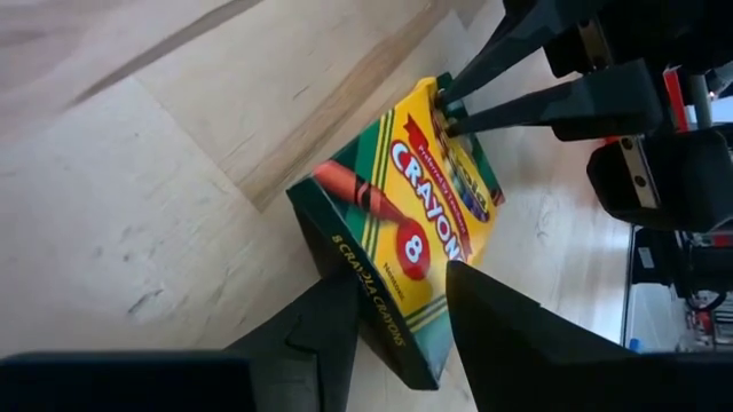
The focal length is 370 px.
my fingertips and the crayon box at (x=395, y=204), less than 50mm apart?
yep
